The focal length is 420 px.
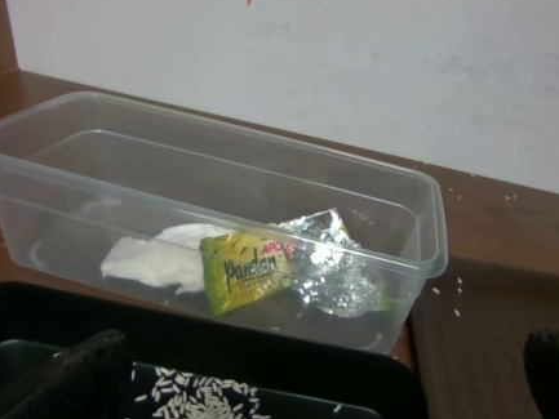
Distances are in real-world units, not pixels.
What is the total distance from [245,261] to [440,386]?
0.159 metres

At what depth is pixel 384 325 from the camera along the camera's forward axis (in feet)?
0.930

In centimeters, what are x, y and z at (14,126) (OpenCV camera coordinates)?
(-18.6, -5.9, 32.0)

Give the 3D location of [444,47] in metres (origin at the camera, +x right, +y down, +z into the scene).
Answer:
(0.215, -0.212, 0.520)

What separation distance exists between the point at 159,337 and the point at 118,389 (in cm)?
18.0

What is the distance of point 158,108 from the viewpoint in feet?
1.236

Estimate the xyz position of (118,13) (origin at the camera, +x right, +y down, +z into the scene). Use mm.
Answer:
(-222, -273, 607)

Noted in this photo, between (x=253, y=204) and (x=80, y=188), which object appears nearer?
(x=80, y=188)

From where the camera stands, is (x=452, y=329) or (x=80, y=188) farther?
(x=452, y=329)

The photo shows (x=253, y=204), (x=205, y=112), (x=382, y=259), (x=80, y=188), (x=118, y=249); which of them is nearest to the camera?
(x=382, y=259)

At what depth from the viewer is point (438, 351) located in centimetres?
30.4

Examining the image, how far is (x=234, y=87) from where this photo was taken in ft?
2.028

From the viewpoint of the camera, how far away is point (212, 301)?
0.312 meters

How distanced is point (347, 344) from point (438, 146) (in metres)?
0.388

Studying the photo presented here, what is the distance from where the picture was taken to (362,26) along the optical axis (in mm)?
535

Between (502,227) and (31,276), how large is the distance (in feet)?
1.534

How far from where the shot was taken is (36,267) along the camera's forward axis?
0.338 meters

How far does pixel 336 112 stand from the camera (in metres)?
0.600

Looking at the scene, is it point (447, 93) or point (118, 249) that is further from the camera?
point (447, 93)

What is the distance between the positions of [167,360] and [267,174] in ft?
0.562

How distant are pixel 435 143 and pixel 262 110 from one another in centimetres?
25.9

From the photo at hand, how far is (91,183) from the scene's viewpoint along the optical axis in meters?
0.266

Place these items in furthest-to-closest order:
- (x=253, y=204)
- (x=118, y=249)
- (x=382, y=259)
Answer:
(x=253, y=204) → (x=118, y=249) → (x=382, y=259)
